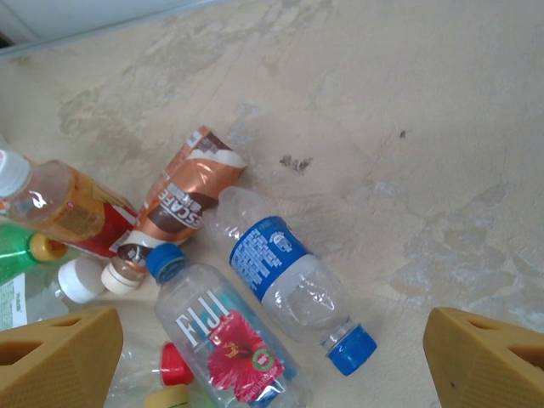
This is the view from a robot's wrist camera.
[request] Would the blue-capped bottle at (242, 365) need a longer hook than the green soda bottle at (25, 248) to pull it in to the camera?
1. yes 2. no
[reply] 2.
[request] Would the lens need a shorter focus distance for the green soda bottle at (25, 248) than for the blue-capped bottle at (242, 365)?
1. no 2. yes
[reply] 1.
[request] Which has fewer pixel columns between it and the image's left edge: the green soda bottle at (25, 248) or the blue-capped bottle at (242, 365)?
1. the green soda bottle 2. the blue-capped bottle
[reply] 1.
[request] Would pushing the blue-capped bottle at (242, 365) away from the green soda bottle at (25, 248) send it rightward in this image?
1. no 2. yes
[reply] 2.
